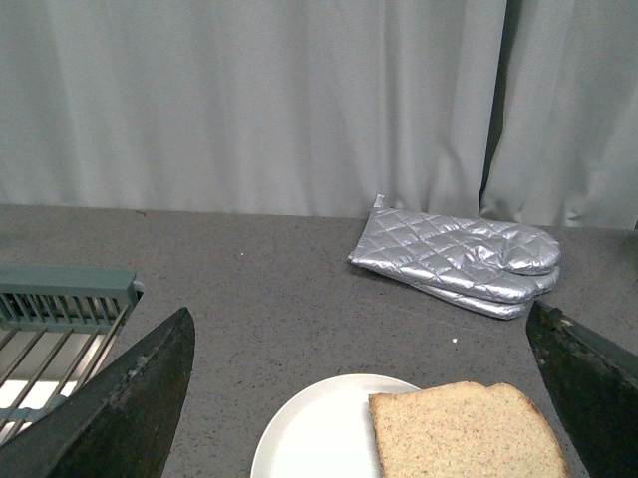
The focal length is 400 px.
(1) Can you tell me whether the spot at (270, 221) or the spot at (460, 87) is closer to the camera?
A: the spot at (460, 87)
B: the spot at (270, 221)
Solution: A: the spot at (460, 87)
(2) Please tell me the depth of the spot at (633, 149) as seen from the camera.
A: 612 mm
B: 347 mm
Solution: A: 612 mm
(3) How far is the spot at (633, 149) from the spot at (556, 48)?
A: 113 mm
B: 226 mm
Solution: B: 226 mm
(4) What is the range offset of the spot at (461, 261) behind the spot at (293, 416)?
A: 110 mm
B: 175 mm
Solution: B: 175 mm
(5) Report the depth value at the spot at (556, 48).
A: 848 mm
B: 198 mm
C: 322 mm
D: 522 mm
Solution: D: 522 mm
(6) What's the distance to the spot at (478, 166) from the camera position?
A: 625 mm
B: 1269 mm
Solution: A: 625 mm
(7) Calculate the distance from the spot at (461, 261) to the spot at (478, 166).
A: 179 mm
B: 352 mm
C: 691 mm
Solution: A: 179 mm
